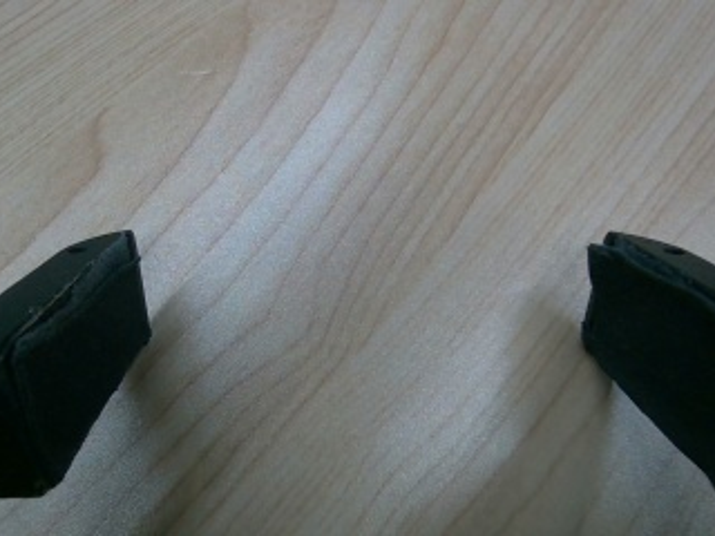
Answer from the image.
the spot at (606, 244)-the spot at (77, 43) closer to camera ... The spot at (606, 244)
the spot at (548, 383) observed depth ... 9.6 centimetres
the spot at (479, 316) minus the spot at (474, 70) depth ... -2.7 centimetres
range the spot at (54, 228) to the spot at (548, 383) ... 10.9 centimetres
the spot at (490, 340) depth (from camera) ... 9.9 centimetres
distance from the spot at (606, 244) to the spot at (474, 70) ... 6.3 centimetres
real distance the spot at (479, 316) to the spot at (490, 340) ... 0.5 centimetres
